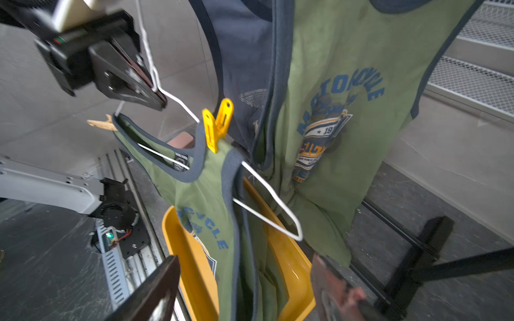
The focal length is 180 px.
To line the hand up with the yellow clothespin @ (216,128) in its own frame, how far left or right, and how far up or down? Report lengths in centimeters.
3.1 centimeters to the left / 3.6 centimeters up

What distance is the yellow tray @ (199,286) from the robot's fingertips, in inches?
about 16.4 inches

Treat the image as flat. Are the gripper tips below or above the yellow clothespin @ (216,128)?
below

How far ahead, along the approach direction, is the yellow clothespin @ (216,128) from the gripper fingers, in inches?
about 4.1 inches

